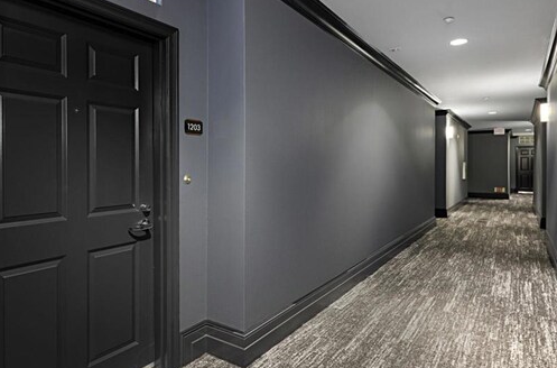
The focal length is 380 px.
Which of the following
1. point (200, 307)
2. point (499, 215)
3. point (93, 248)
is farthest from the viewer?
point (499, 215)

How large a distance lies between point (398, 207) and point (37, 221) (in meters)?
4.03

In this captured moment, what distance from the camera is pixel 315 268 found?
2.81 metres

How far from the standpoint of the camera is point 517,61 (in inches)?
163

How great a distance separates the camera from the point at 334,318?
2.73 metres

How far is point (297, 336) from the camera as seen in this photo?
245cm

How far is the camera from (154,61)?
79.2 inches

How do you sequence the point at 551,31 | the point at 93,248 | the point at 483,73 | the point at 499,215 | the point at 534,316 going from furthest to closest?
1. the point at 499,215
2. the point at 483,73
3. the point at 551,31
4. the point at 534,316
5. the point at 93,248

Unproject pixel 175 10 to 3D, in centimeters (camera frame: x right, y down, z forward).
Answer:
(-54, -92, 201)

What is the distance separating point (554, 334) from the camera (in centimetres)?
240

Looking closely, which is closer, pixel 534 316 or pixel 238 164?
pixel 238 164

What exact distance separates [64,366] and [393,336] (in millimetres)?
1811

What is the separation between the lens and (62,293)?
1.68 metres

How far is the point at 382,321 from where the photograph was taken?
2654 millimetres

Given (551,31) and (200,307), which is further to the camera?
(551,31)

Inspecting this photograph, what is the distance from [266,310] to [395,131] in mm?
3085

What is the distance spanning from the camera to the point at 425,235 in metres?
5.80

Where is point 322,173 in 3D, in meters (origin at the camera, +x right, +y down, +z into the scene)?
(0.33, -0.08, 2.89)

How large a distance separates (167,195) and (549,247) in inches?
185

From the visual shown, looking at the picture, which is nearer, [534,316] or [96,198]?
[96,198]

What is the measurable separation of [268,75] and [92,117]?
98 cm

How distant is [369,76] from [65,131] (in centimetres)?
290

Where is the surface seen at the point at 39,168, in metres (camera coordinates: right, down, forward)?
(-0.97, -0.06, 1.59)
